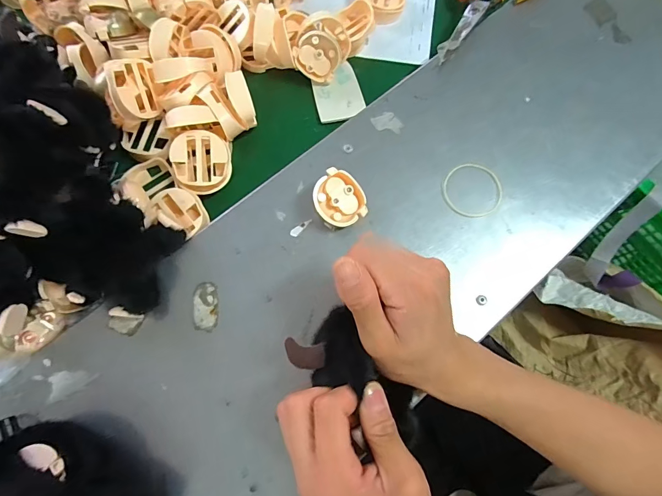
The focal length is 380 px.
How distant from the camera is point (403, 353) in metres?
0.237

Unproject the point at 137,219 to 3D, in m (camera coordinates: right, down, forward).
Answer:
(-0.174, -0.026, 0.337)

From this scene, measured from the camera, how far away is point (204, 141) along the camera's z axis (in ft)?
1.195

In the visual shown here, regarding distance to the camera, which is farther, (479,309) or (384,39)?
(384,39)

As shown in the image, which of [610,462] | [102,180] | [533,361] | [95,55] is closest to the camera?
[610,462]

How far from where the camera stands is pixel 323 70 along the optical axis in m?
0.413

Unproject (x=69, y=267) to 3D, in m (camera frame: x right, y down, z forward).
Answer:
(-0.216, 0.016, 0.309)

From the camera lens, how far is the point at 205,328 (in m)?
0.324

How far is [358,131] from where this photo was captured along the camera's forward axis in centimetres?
38.1

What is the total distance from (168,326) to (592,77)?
18.87 inches

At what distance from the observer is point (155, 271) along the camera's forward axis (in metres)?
0.333

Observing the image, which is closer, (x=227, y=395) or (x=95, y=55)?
(x=227, y=395)

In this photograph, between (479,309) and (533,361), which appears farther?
(533,361)

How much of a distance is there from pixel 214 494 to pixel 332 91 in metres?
0.398

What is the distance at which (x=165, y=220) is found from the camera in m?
0.325

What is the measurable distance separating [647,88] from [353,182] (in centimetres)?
32.6

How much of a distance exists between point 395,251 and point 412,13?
1.170ft

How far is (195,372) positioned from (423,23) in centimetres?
45.8

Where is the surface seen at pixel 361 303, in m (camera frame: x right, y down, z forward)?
(0.019, 0.034, 0.231)

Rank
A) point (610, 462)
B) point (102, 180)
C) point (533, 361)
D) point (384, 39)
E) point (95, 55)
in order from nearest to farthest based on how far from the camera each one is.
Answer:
point (610, 462), point (102, 180), point (95, 55), point (384, 39), point (533, 361)

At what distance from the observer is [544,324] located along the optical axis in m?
0.662

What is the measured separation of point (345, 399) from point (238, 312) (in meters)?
0.135

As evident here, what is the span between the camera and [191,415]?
0.304 meters
